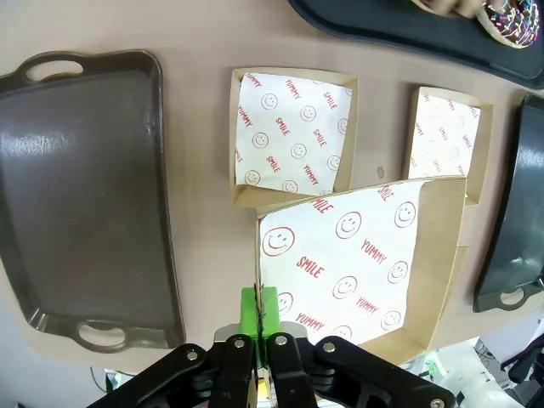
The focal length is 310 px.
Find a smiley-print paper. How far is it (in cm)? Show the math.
Pixel: (291, 125)
Edges: (283, 190), (298, 78)
Span in pixels = √((298 − 283)² + (190 − 78)²) = 113 px
Actual span ≈ 12.9 cm
Distance from the camera = focal length × actual span / span in pixels = 310 × 12.9 / 113 = 35.4 cm
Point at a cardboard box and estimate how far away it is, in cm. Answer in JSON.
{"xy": [246, 195], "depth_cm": 34.7}
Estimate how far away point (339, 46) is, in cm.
31.0
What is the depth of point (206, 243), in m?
0.377
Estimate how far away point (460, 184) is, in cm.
15.8
